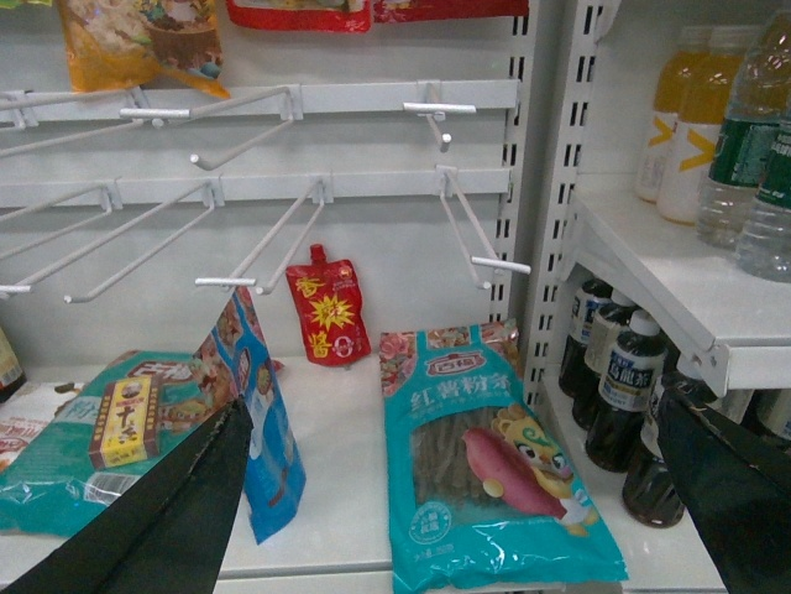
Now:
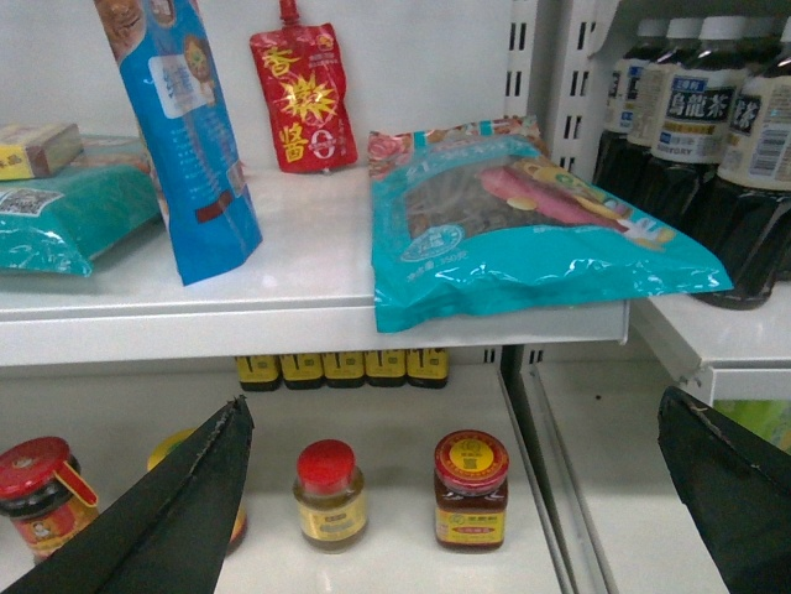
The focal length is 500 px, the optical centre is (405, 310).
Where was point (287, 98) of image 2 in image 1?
[315, 313]
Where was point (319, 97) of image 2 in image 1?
[340, 310]
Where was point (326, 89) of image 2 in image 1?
[346, 305]
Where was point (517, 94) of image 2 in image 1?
[500, 299]
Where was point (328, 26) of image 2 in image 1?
[347, 261]
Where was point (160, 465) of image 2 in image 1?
on the gripper
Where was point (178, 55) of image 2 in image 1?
[253, 392]
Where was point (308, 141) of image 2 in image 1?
[331, 345]
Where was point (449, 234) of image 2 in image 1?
[442, 516]
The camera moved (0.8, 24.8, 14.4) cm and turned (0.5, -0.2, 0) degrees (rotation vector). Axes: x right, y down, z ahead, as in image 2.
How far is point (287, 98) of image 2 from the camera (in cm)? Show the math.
Same point in image 1: (315, 313)
Lens distortion: small
With the camera's turn undone = (315, 313) rotated by (-0.5, 0.2, 0) degrees = (317, 317)
Parallax in y = 317 - 98 = 219 px
Pixels from centre = 317 - 310 = 7 px
Depth = (focal length * move down - pixels from centre * move ahead) / parallax = (500 * 24.8 - 7 * 14.4) / 219 = (12400 - 100.8) / 219 = 12299.2 / 219 = 56.2 cm
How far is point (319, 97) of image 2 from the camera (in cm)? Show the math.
Same point in image 1: (340, 310)
Lens distortion: small
With the camera's turn undone = (340, 310) rotated by (-0.5, 0.2, 0) degrees = (342, 314)
Parallax in y = 314 - 97 = 217 px
Pixels from centre = 314 - 310 = 4 px
Depth = (focal length * move down - pixels from centre * move ahead) / parallax = (500 * 24.8 - 4 * 14.4) / 217 = (12400 - 57.6) / 217 = 12342.4 / 217 = 56.9 cm
